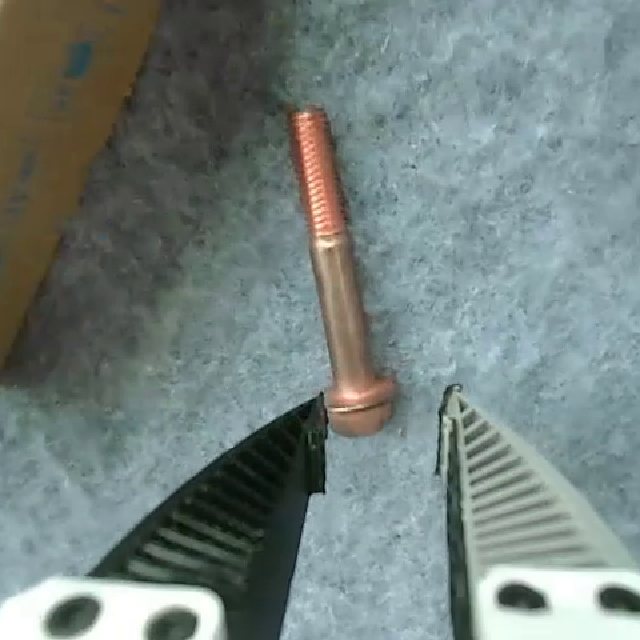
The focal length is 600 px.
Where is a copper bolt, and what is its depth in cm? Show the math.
Position in the image: (332, 274)
Endpoints: (322, 111), (365, 433)
Span in the image = sqrt((365 - 322)^2 + (433 - 111)^2) = 325 px
True span ≈ 7.5 cm
Depth = focal length * true span / span in the image = 600 * 7.5 / 325 = 13.8 cm
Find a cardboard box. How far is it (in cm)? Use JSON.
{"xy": [14, 187], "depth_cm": 11.6}
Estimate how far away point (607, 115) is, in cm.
13.0
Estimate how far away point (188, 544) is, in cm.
8.8
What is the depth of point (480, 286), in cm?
14.3
